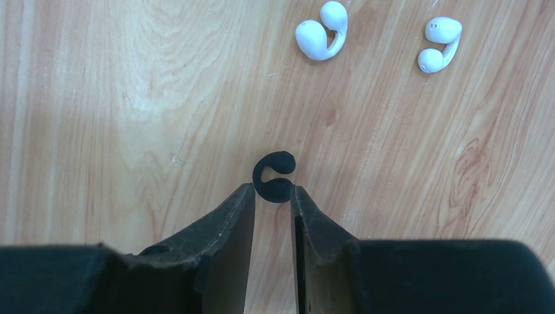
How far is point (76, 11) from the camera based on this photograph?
0.439ft

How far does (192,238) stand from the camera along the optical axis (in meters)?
0.086

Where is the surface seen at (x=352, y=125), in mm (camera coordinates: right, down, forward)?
(42, -18, 173)

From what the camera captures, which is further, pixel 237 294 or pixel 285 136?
pixel 285 136

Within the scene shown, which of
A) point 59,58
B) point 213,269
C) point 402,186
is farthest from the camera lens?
point 402,186

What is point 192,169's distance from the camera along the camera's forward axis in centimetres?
16.2

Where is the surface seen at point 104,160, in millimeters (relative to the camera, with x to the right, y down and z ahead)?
(-84, 2, 153)

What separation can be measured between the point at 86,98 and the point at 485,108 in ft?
0.720

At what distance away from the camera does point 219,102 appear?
0.156 metres

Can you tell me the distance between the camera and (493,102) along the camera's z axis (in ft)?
0.612

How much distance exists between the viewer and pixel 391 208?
19.3 cm

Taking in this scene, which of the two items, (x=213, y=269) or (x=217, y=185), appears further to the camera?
(x=217, y=185)

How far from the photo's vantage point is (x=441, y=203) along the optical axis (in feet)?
0.654

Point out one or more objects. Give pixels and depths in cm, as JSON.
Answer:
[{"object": "black earbud", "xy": [274, 192], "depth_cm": 17.3}]

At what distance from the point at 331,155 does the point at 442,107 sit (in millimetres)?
72

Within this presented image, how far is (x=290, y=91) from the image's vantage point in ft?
0.528

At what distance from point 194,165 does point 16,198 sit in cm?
8.4

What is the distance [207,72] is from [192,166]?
4.8 centimetres
